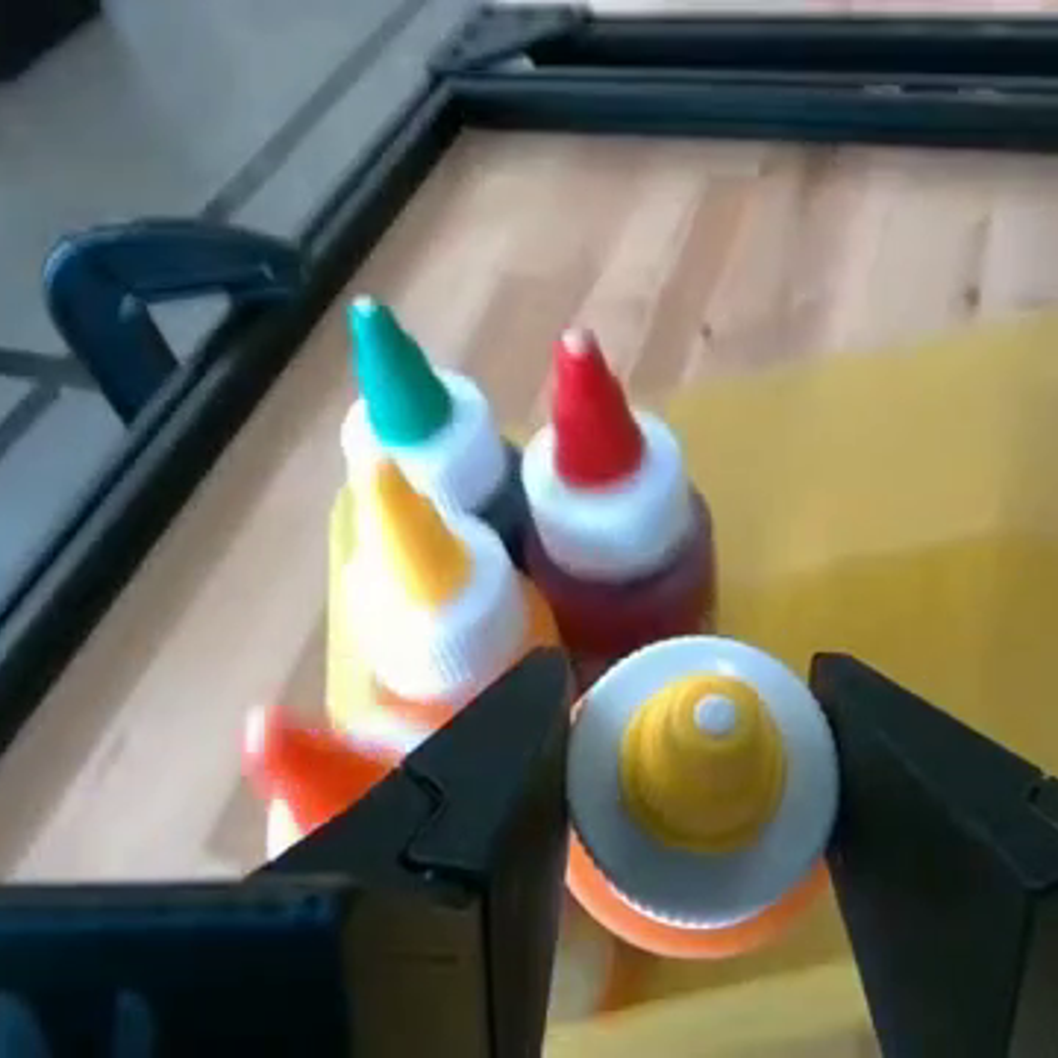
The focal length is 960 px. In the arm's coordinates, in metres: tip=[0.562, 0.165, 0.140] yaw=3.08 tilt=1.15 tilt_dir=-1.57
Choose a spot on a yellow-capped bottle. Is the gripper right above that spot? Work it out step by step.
Yellow-capped bottle: at (697, 771)
Spot straight below the gripper: (712, 705)
Gap right in the picture: about -0.001 m
Gap up in the picture: about -0.018 m
Picture right, in the arm's axes = (cos(yaw), sin(yaw)) = (cos(3.08), sin(3.08)) = (-0.998, 0.062)
Picture up, in the arm's axes = (-sin(yaw), cos(yaw)) = (-0.062, -0.998)
Move = gap right * picture right + gap up * picture up = -0.001 * (-0.998, 0.062) + (-0.018) * (-0.062, -0.998) = (0.002, 0.018) m
Target = tip + move = (0.562, 0.165) + (0.002, 0.018) = (0.564, 0.183) m
Length of the move = sqrt(0.002^2 + 0.018^2) = 0.018 m
Lined up (within 0.02 m)? 0.018 < 0.02, so yes
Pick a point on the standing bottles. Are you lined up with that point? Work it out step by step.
Standing bottles: at (515, 501)
Spot straight below the gripper: (712, 705)
Gap right in the picture: about -0.034 m
Gap up in the picture: about 0.066 m
Picture right, in the arm's axes = (cos(yaw), sin(yaw)) = (cos(3.08), sin(3.08)) = (-0.998, 0.062)
Picture up, in the arm's axes = (-sin(yaw), cos(yaw)) = (-0.062, -0.998)
Move = gap right * picture right + gap up * picture up = -0.034 * (-0.998, 0.062) + 0.066 * (-0.062, -0.998) = (0.030, -0.068) m
Target = tip + move = (0.562, 0.165) + (0.030, -0.068) = (0.592, 0.097) m
Length of the move = sqrt(0.030^2 + (-0.068)^2) = 0.074 m
Lined up (within 0.02 m)? 0.074 >= 0.02, so no
